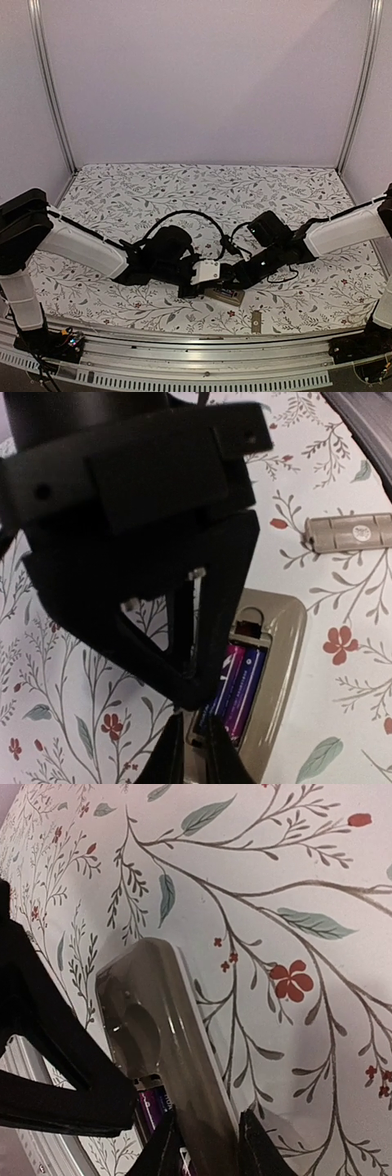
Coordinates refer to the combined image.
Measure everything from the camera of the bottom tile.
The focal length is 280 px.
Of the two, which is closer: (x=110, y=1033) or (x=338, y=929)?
(x=338, y=929)

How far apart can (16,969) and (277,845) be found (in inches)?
4.18

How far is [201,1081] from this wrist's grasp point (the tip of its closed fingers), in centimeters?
1.5

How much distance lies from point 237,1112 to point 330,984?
0.061m

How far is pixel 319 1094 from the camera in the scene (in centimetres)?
8.5

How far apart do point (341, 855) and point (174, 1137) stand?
0.113 m

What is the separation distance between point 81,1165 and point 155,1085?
155mm

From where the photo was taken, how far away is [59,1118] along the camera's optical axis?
6.6 centimetres

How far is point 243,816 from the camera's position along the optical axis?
0.107 metres

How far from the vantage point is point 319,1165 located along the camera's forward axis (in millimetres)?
81

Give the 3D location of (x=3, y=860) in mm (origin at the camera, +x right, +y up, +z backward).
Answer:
(-310, 188, -343)

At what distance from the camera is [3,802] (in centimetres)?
40.0

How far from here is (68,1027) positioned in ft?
0.271

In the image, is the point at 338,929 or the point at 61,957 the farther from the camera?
the point at 61,957

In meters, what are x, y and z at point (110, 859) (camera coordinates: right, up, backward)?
(-0.054, 0.076, -0.159)

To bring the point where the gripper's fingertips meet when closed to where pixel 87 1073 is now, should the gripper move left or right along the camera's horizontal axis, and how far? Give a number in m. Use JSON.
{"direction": "left", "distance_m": 0.038}

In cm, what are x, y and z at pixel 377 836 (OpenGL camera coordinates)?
(6.4, 5.1, -7.5)

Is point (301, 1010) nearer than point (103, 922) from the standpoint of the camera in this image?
Yes

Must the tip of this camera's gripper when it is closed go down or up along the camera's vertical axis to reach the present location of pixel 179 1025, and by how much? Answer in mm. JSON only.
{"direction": "up", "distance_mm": 35}

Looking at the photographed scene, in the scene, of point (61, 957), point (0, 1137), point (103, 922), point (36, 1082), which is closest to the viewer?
point (36, 1082)

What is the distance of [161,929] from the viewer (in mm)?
130

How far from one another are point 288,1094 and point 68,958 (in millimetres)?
160

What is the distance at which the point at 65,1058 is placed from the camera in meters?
0.080

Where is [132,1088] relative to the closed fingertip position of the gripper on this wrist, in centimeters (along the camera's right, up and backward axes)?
(-2.5, 1.6, 0.9)

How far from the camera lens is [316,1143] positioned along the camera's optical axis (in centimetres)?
8.3

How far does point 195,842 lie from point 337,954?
0.271 feet

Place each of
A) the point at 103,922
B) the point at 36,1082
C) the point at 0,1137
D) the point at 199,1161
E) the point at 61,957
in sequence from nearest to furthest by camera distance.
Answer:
the point at 36,1082, the point at 199,1161, the point at 103,922, the point at 61,957, the point at 0,1137
